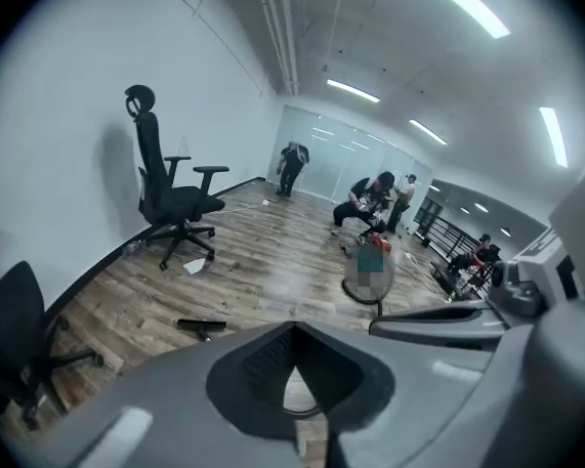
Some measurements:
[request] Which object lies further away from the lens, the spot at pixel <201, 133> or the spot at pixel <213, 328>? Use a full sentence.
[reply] Ranking the spot at pixel <201, 133> and the spot at pixel <213, 328> by depth, the farther comes out as the spot at pixel <201, 133>.
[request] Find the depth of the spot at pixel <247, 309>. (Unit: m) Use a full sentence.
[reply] From the viewpoint of this photo, the spot at pixel <247, 309> is 0.92 metres away.
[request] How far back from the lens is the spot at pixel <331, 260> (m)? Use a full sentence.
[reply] The scene depth at the spot at pixel <331, 260> is 1.73 metres.
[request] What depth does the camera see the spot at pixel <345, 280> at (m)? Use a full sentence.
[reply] From where the picture was taken, the spot at pixel <345, 280> is about 1.44 metres away.
